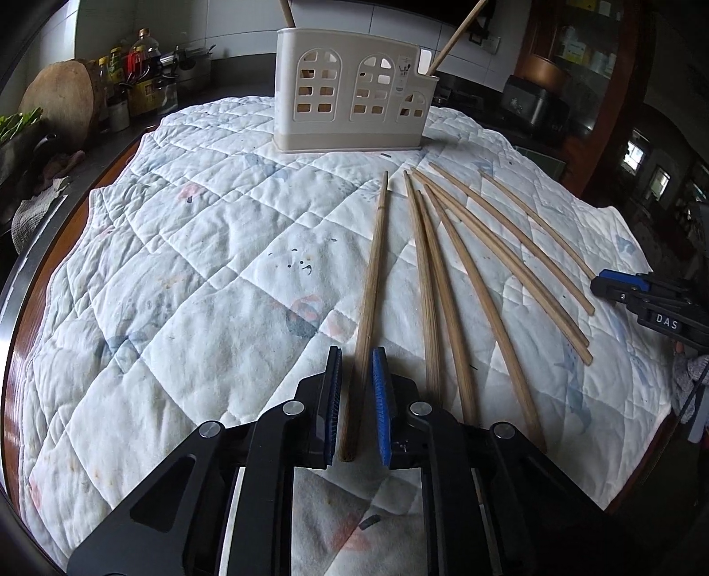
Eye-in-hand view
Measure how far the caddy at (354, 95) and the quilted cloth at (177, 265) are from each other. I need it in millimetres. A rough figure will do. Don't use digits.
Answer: two hundred thirty-three millimetres
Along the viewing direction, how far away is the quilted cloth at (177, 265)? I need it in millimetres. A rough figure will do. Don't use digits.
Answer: one hundred forty-nine millimetres
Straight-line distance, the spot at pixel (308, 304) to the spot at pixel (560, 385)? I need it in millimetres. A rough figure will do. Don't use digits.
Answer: one hundred sixty-one millimetres
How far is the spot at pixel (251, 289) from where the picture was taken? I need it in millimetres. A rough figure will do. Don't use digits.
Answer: one hundred forty-five millimetres
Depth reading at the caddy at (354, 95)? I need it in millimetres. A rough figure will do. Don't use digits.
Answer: two hundred thirty-four millimetres
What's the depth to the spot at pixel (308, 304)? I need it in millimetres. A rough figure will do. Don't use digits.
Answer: one hundred forty-four millimetres
